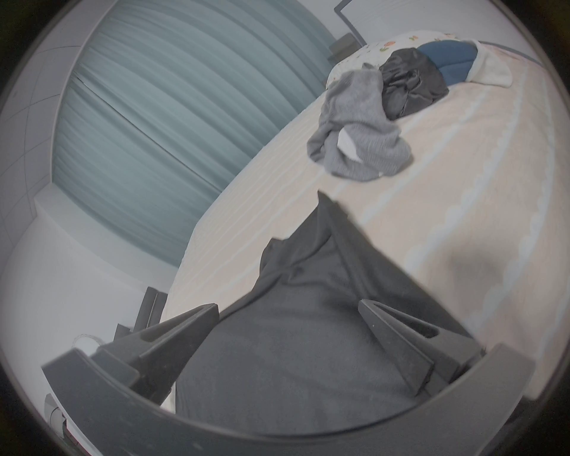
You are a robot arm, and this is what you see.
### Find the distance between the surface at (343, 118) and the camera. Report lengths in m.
0.20m

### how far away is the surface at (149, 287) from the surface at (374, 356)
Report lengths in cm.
258cm

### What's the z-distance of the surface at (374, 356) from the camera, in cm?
9cm

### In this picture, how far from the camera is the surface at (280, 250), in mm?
206mm

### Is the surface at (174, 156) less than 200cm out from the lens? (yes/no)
Yes

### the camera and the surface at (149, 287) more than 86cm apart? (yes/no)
Yes

